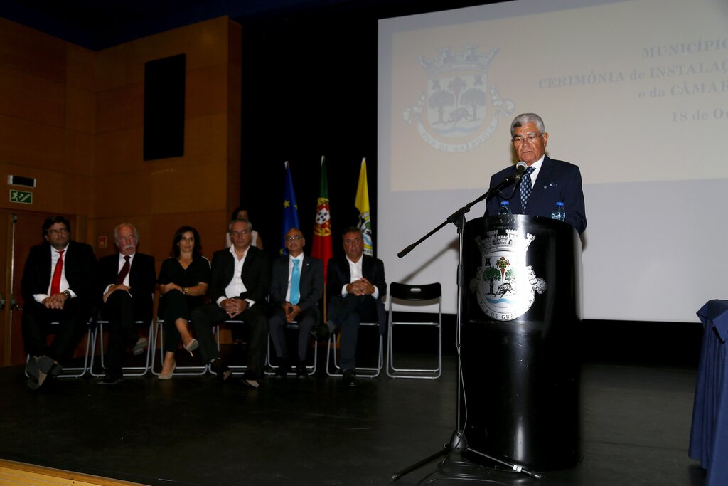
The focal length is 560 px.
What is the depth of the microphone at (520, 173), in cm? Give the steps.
Opposite edges: (525, 162), (515, 182)
Actual size across the view ≈ 8.0 cm
Apparent size = sqrt((525 - 515)^2 + (182 - 162)^2) = 22 px
Distance = focal length * actual size / apparent size = 560 * 8.0 / 22 = 203.6 cm
